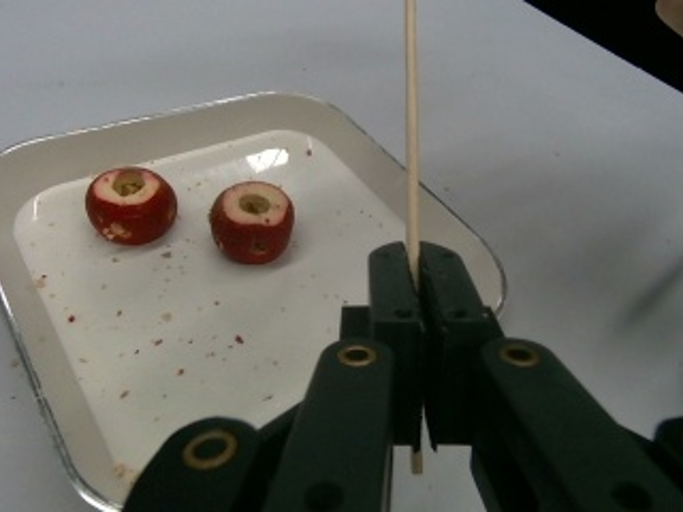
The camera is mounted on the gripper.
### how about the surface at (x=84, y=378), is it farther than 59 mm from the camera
yes

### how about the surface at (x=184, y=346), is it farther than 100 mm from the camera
yes

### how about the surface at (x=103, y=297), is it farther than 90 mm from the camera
yes

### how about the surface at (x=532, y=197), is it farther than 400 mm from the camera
no

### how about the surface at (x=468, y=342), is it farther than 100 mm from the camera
no

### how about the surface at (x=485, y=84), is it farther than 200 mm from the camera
yes

